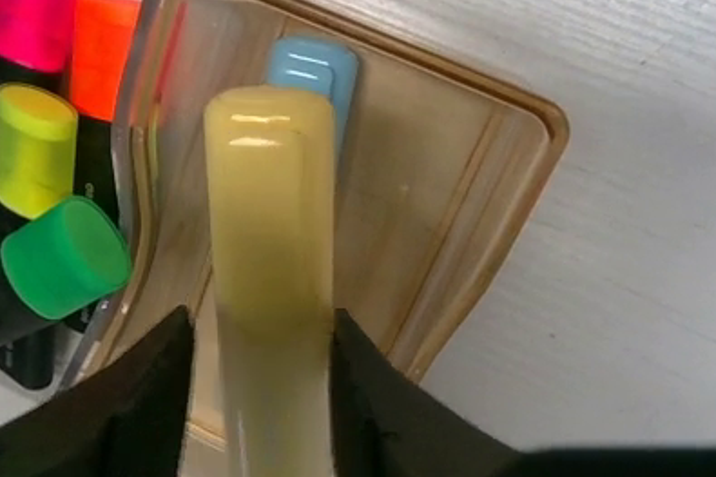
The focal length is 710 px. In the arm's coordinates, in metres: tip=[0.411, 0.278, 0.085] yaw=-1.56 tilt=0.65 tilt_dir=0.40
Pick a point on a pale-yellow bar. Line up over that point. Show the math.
Pale-yellow bar: at (269, 254)
Where the gripper would land: (260, 325)
Gap right in the image ~ 0.004 m
Gap up in the image ~ 0.019 m
Image right, in the arm's axes = (cos(yaw), sin(yaw)) = (cos(-1.56), sin(-1.56)) = (0.011, -1.000)
Image up, in the arm's axes = (-sin(yaw), cos(yaw)) = (1.000, 0.011)
Move = gap right * image right + gap up * image up = 0.004 * (0.011, -1.000) + 0.019 * (1.000, 0.011) = (0.019, -0.004) m
New position = tip + move = (0.411, 0.278) + (0.019, -0.004) = (0.430, 0.274) m
Distance to move = sqrt(0.019**2 + (-0.004)**2) = 0.019 m
Lined up before moving (within 0.02 m)? 0.019 < 0.02, so yes
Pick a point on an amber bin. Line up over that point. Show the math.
Amber bin: at (490, 164)
Where the gripper would land: (260, 325)
Gap right in the image ~ 0.042 m
Gap up in the image ~ 0.026 m
Image right, in the arm's axes = (cos(yaw), sin(yaw)) = (cos(-1.56), sin(-1.56)) = (0.011, -1.000)
Image up, in the arm's axes = (-sin(yaw), cos(yaw)) = (1.000, 0.011)
Move = gap right * image right + gap up * image up = 0.042 * (0.011, -1.000) + 0.026 * (1.000, 0.011) = (0.026, -0.042) m
New position = tip + move = (0.411, 0.278) + (0.026, -0.042) = (0.437, 0.236) m
Distance to move = sqrt(0.026**2 + (-0.042)**2) = 0.049 m
Lined up before moving (within 0.02 m)? 0.049 >= 0.02, so no
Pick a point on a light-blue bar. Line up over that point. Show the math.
Light-blue bar: at (310, 68)
Where the gripper would land: (260, 325)
Gap right in the image ~ -0.004 m
Gap up in the image ~ 0.050 m
Image right, in the arm's axes = (cos(yaw), sin(yaw)) = (cos(-1.56), sin(-1.56)) = (0.011, -1.000)
Image up, in the arm's axes = (-sin(yaw), cos(yaw)) = (1.000, 0.011)
Move = gap right * image right + gap up * image up = -0.004 * (0.011, -1.000) + 0.050 * (1.000, 0.011) = (0.050, 0.005) m
New position = tip + move = (0.411, 0.278) + (0.050, 0.005) = (0.461, 0.283) m
Distance to move = sqrt(0.050**2 + 0.005**2) = 0.050 m
Lined up before moving (within 0.02 m)? 0.050 >= 0.02, so no
